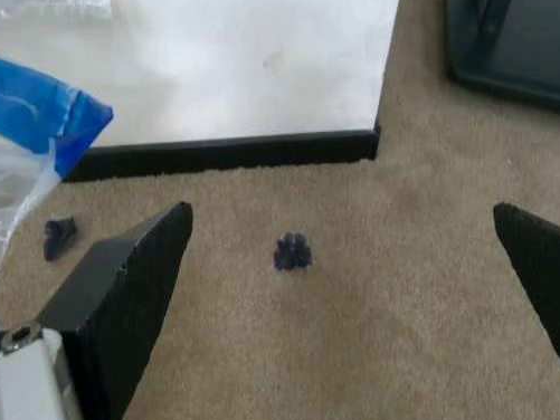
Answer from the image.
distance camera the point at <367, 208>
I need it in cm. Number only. 59.5
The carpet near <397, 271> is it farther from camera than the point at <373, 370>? yes
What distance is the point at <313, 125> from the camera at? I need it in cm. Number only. 59.6
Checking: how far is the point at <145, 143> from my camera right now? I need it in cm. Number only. 58.9
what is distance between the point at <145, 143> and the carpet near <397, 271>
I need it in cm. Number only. 42.0
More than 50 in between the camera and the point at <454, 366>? no
